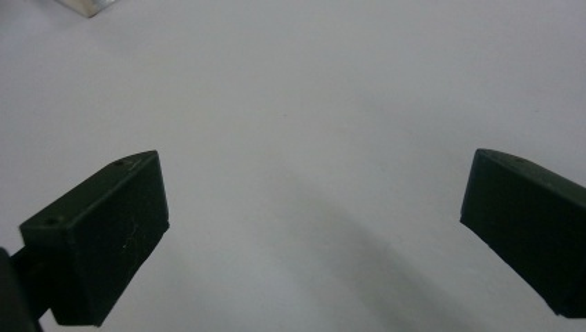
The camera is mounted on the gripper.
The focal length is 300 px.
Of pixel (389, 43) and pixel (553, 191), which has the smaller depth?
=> Pixel (553, 191) is closer.
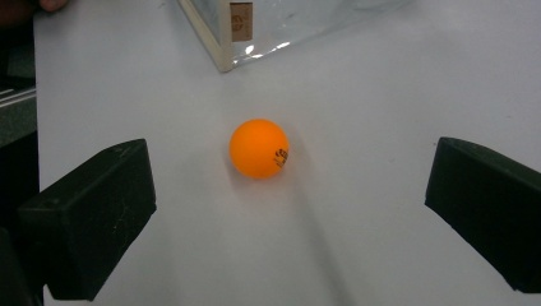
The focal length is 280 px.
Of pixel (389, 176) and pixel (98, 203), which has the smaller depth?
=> Pixel (98, 203) is closer.
